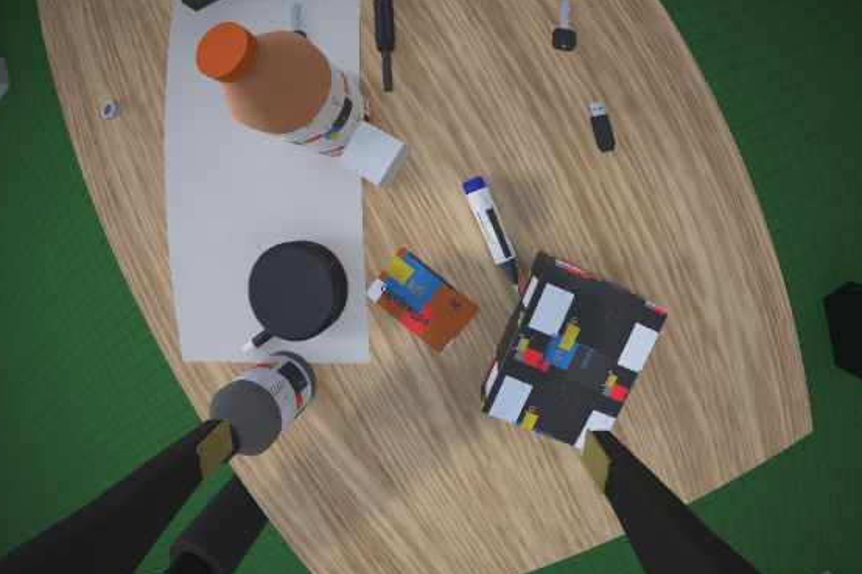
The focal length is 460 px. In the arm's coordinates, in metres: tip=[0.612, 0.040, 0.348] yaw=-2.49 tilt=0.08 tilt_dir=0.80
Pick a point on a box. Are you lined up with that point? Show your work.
Box: pixel (568, 352)
Spot straight below the gripper: (456, 292)
Offset right in the image ~ 0.088 m
Offset up in the image ~ -0.032 m
Image right, in the arm's axes = (cos(yaw), sin(yaw)) = (cos(-2.49), sin(-2.49)) = (-0.795, -0.606)
Image up, in the arm's axes = (-sin(yaw), cos(yaw)) = (0.606, -0.795)
Move = offset right * image right + offset up * image up = 0.088 * (-0.795, -0.606) + (-0.032) * (0.606, -0.795) = (-0.089, -0.028) m
Goal = tip + move = (0.612, 0.040) + (-0.089, -0.028) = (0.523, 0.012) m
Length of the move = sqrt((-0.089)**2 + (-0.028)**2) = 0.093 m
Lined up (within 0.02 m)? 0.093 >= 0.02, so no
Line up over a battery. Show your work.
Battery: pixel (257, 341)
Spot straight below the gripper: (456, 292)
Offset right in the image ~ -0.185 m
Offset up in the image ~ -0.048 m
Image right, in the arm's axes = (cos(yaw), sin(yaw)) = (cos(-2.49), sin(-2.49)) = (-0.795, -0.606)
Image up, in the arm's axes = (-sin(yaw), cos(yaw)) = (0.606, -0.795)
Move = offset right * image right + offset up * image up = -0.185 * (-0.795, -0.606) + (-0.048) * (0.606, -0.795) = (0.118, 0.150) m
Goal = tip + move = (0.612, 0.040) + (0.118, 0.150) = (0.730, 0.190) m
Length of the move = sqrt(0.118**2 + 0.150**2) = 0.191 m
Lined up to begin with (within 0.02 m)? 0.191 >= 0.02, so no
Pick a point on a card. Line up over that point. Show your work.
Card: pixel (422, 301)
Spot straight below the gripper: (456, 292)
Offset right in the image ~ -0.030 m
Offset up in the image ~ -0.008 m
Image right, in the arm's axes = (cos(yaw), sin(yaw)) = (cos(-2.49), sin(-2.49)) = (-0.795, -0.606)
Image up, in the arm's axes = (-sin(yaw), cos(yaw)) = (0.606, -0.795)
Move = offset right * image right + offset up * image up = -0.030 * (-0.795, -0.606) + (-0.008) * (0.606, -0.795) = (0.019, 0.025) m
Goal = tip + move = (0.612, 0.040) + (0.019, 0.025) = (0.631, 0.065) m
Length of the move = sqrt(0.019**2 + 0.025**2) = 0.031 m
Lined up to begin with (within 0.02 m)? 0.031 >= 0.02, so no
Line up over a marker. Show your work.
Marker: pixel (492, 227)
Spot straight below the gripper: (456, 292)
Offset right in the image ~ 0.028 m
Offset up in the image ~ 0.057 m
Image right, in the arm's axes = (cos(yaw), sin(yaw)) = (cos(-2.49), sin(-2.49)) = (-0.795, -0.606)
Image up, in the arm's axes = (-sin(yaw), cos(yaw)) = (0.606, -0.795)
Move = offset right * image right + offset up * image up = 0.028 * (-0.795, -0.606) + 0.057 * (0.606, -0.795) = (0.012, -0.062) m
Goal = tip + move = (0.612, 0.040) + (0.012, -0.062) = (0.624, -0.022) m
Length of the move = sqrt(0.012**2 + (-0.062)**2) = 0.063 m
Lined up to begin with (within 0.02 m)? 0.063 >= 0.02, so no
